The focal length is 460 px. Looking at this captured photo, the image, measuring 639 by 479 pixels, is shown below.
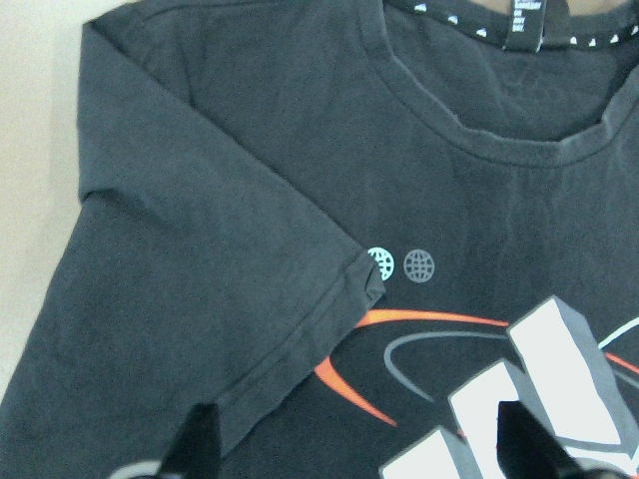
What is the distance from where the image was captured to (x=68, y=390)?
8.08 inches

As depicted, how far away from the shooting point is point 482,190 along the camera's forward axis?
259mm

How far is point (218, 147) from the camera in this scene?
0.24 m

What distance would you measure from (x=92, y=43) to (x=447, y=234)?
0.21 m

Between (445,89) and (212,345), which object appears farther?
(445,89)

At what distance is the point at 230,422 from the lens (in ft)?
0.70

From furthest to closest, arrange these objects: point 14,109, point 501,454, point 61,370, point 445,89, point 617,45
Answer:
point 617,45
point 445,89
point 14,109
point 61,370
point 501,454

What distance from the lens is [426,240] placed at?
247mm

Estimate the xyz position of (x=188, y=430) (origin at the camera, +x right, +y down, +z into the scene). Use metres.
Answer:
(-0.036, 0.051, 0.125)

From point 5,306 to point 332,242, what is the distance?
0.15 meters

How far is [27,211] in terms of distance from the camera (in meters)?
0.22

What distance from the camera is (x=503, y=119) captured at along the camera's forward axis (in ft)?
0.89

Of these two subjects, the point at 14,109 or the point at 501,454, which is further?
the point at 14,109

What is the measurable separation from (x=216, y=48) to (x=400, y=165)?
11.8cm

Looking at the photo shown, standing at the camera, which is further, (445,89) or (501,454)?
(445,89)

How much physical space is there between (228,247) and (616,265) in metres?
0.21

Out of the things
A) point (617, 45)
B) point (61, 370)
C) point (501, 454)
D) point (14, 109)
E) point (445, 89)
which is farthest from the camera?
point (617, 45)

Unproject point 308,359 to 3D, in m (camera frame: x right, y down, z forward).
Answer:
(-0.006, 0.057, 0.223)

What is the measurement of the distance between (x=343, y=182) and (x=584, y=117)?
156 mm

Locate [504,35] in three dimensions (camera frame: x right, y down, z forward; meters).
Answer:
(0.113, -0.127, 0.284)

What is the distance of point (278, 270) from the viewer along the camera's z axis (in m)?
0.23

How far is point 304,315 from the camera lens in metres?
0.23

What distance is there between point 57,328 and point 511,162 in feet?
0.81
